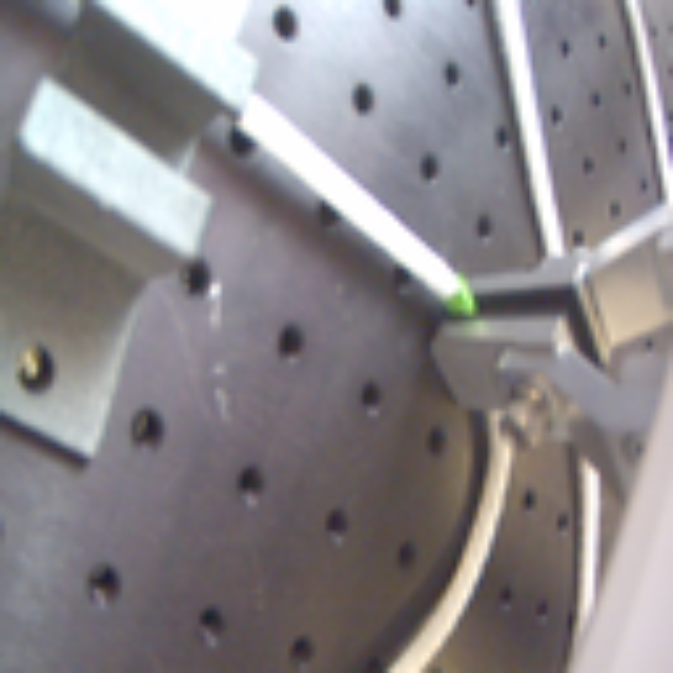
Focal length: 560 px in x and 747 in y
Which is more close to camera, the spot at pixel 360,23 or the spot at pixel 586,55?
spot at pixel 360,23
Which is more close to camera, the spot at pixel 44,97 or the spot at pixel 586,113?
spot at pixel 44,97
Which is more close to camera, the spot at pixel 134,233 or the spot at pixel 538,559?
spot at pixel 134,233
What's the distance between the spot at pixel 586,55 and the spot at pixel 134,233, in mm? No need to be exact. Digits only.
191
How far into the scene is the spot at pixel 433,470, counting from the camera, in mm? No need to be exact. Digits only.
149
